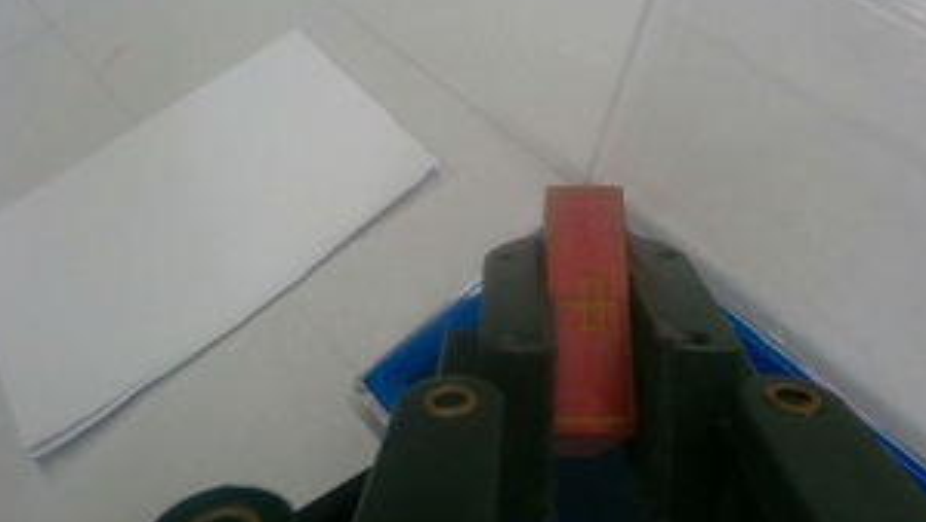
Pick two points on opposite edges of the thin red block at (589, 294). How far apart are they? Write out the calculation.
Actual size: about 3.8 cm
Edge pixels: (583, 188), (598, 453)
Apparent size = sqrt((598 - 583)^2 + (453 - 188)^2) = 265 px
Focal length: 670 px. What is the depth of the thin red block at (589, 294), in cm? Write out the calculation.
Distance = focal length * actual size / apparent size = 670 * 3.8 / 265 = 9.6 cm
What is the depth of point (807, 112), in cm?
22.6
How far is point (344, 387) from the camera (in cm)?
19.1
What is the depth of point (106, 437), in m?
0.190
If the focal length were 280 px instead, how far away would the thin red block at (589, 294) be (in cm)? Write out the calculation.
Distance = focal length * actual size / apparent size = 280 * 3.8 / 265 = 4.0 cm
